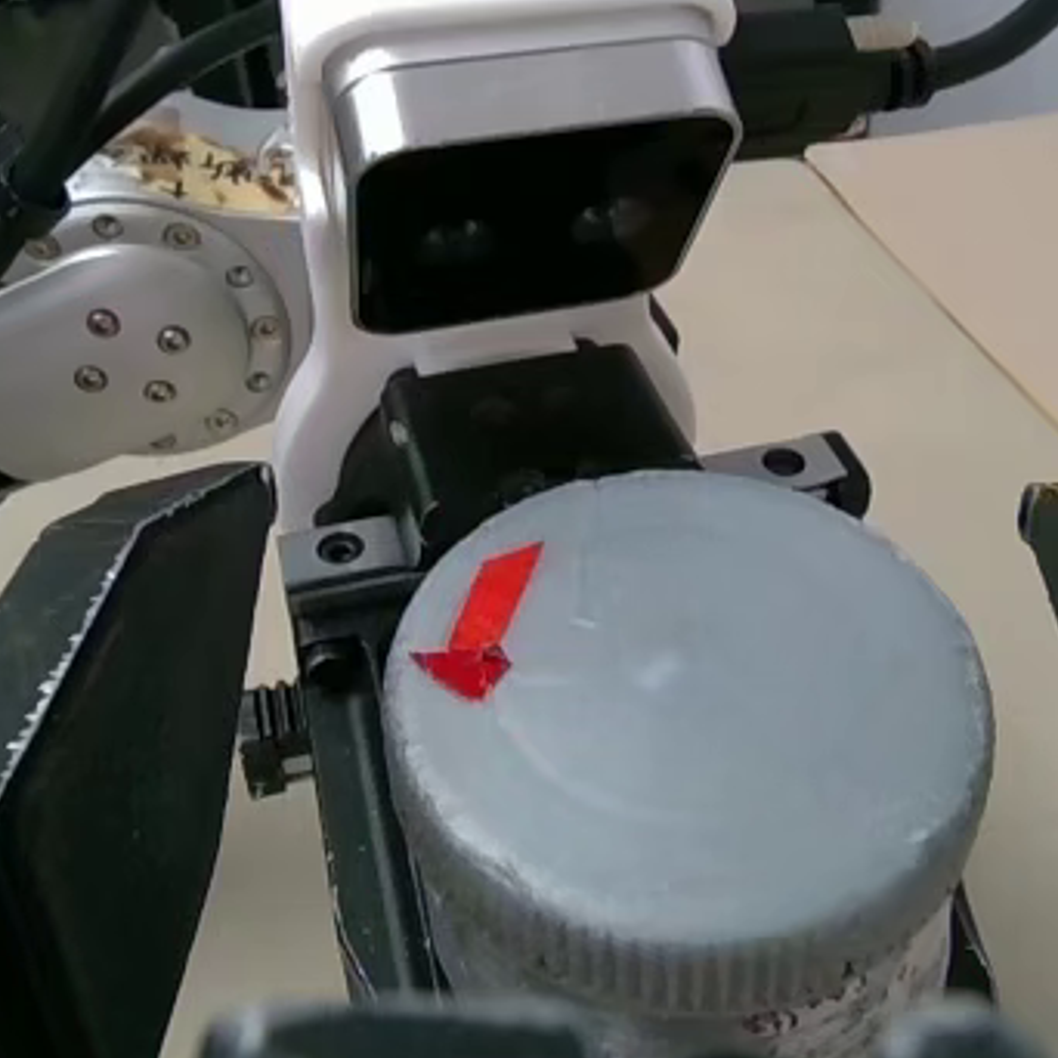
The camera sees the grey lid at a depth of 8.6 cm.
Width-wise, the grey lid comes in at 4.2 cm.
